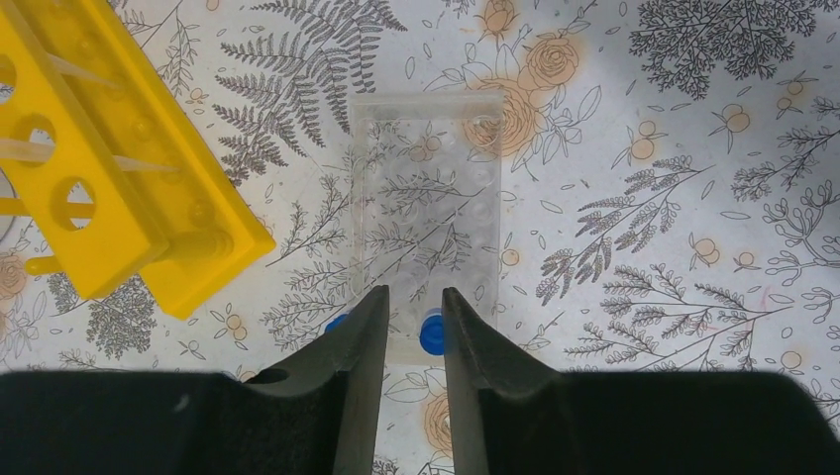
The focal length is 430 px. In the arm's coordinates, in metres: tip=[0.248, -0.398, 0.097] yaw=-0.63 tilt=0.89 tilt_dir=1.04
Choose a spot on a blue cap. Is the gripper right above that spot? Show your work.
Blue cap: pixel (433, 326)
Where the gripper would land: (438, 277)
Gap right in the image ≈ 0.005 m
Gap up in the image ≈ -0.012 m
Image right, in the arm's axes = (cos(yaw), sin(yaw)) = (cos(-0.63), sin(-0.63)) = (0.808, -0.589)
Image up, in the arm's axes = (-sin(yaw), cos(yaw)) = (0.589, 0.808)
Move = gap right × image right + gap up × image up = 0.005 × (0.808, -0.589) + (-0.012) × (0.589, 0.808) = (-0.003, -0.013) m
Target = tip + move = (0.248, -0.398) + (-0.003, -0.013) = (0.245, -0.411) m
Distance to move = √((-0.003)² + (-0.013)²) = 0.013 m
Lined up (within 0.02 m)? 0.013 < 0.02, so yes
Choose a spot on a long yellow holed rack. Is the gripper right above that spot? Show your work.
Long yellow holed rack: pixel (193, 237)
Where the gripper would land: (438, 277)
Gap right in the image ≈ -0.118 m
Gap up in the image ≈ 0.021 m
Image right, in the arm's axes = (cos(yaw), sin(yaw)) = (cos(-0.63), sin(-0.63)) = (0.808, -0.589)
Image up, in the arm's axes = (-sin(yaw), cos(yaw)) = (0.589, 0.808)
Move = gap right × image right + gap up × image up = -0.118 × (0.808, -0.589) + 0.021 × (0.589, 0.808) = (-0.083, 0.086) m
Target = tip + move = (0.248, -0.398) + (-0.083, 0.086) = (0.165, -0.312) m
Distance to move = √((-0.083)² + 0.086²) = 0.120 m
Lined up (within 0.02 m)? 0.120 ≥ 0.02, so no
